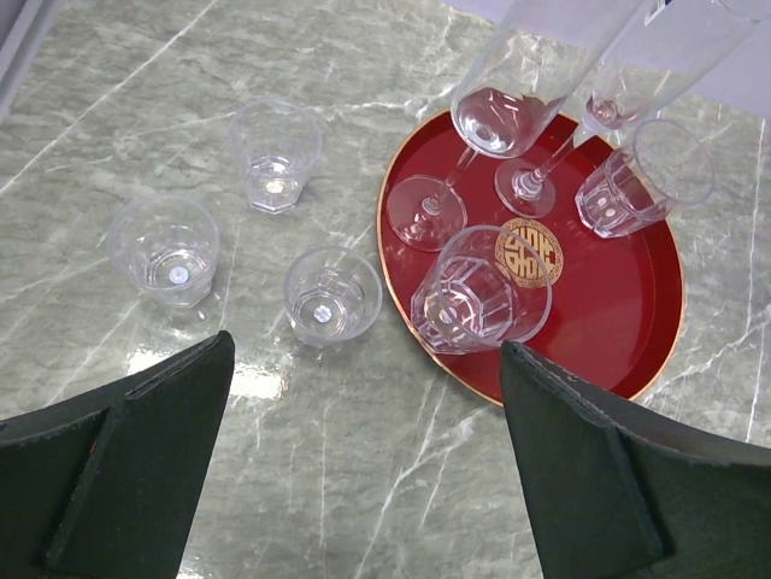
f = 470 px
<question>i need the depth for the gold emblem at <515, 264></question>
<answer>35.3 cm</answer>
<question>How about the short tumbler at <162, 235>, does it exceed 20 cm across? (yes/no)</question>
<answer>no</answer>
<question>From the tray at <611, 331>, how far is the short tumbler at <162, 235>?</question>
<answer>39.3 cm</answer>
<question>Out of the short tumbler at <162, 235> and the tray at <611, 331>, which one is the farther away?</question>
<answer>the tray</answer>
